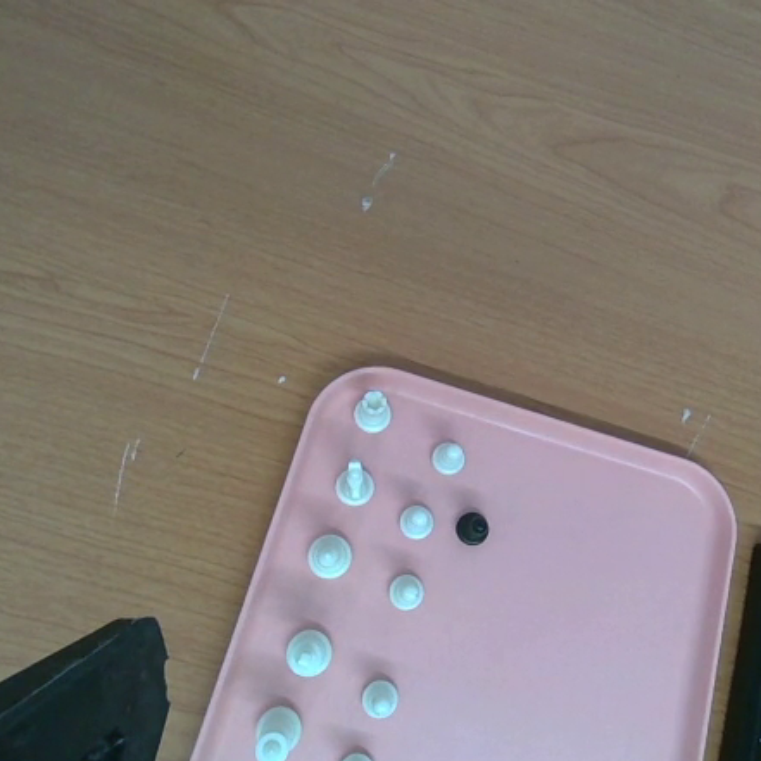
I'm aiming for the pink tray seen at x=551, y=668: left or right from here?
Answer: right
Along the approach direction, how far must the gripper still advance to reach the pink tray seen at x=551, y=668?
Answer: That'd be 16.7 cm.
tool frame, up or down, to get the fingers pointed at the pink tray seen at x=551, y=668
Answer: Move the gripper down.
